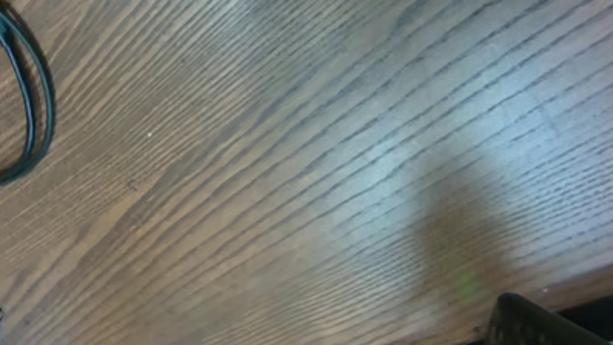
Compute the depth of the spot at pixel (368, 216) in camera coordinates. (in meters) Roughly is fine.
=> Somewhere near 0.29 meters.
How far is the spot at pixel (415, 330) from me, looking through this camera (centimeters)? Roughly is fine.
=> Approximately 33 centimeters.
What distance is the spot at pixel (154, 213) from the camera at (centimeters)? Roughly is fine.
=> Its depth is about 30 centimeters.
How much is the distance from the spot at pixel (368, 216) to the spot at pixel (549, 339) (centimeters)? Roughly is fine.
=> Best guess: 20 centimeters.
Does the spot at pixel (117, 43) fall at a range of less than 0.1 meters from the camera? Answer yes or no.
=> No
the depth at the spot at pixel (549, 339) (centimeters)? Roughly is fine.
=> 9 centimeters, roughly.
